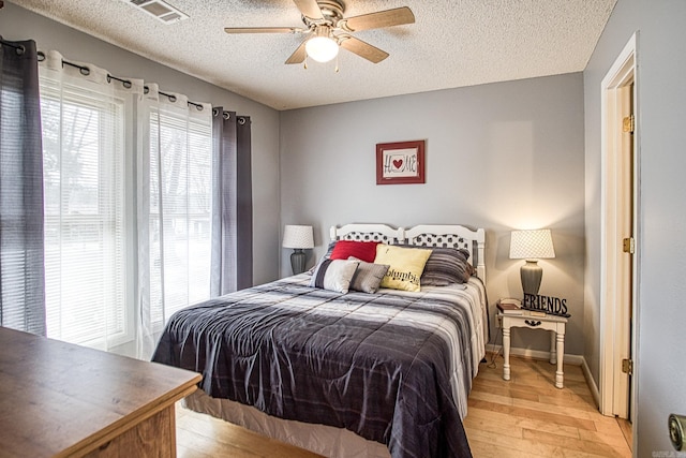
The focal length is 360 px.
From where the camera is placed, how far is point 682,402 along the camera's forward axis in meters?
1.26

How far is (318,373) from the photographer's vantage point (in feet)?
5.58

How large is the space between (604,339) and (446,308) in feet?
3.46

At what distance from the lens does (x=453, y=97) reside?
11.8 ft

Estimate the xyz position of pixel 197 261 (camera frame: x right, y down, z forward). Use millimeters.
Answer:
(-1338, 296, 3328)

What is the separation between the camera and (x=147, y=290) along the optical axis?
2.82m

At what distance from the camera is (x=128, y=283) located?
2768 mm

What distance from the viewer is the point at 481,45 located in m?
2.70

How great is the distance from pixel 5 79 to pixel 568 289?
433 centimetres

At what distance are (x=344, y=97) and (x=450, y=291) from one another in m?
2.39

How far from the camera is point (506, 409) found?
2.45 metres

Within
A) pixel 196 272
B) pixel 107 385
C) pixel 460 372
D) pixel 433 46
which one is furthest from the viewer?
pixel 196 272

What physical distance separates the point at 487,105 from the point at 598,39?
40.4 inches

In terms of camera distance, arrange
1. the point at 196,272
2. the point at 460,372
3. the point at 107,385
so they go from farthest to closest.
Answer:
the point at 196,272 > the point at 460,372 > the point at 107,385

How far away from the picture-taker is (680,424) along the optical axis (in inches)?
29.6

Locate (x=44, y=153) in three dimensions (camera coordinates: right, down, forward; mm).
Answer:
(-1848, -465, 2236)

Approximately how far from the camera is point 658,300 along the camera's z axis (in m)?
1.46

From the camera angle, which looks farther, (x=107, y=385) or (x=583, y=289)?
(x=583, y=289)

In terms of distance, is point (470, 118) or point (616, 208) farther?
point (470, 118)

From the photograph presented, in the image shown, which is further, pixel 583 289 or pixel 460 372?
pixel 583 289

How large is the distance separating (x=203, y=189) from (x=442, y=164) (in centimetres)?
235

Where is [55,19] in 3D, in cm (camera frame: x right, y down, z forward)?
(-188, -136, 235)

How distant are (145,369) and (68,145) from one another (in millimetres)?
2148
